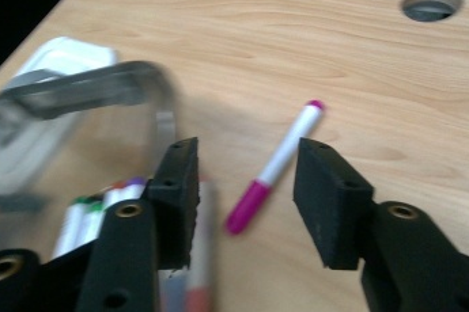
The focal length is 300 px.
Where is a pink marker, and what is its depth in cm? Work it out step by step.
Position in the image: (257, 191)
Opposite edges: (230, 232), (319, 101)
Size in the image = √((319 − 230)² + (232 − 101)²) = 158 px
True size ≈ 13.4 cm
Distance = focal length × true size / size in the image = 300 × 13.4 / 158 = 25.4 cm
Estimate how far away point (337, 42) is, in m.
0.292
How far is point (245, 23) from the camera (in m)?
0.345
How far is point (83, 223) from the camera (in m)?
0.260
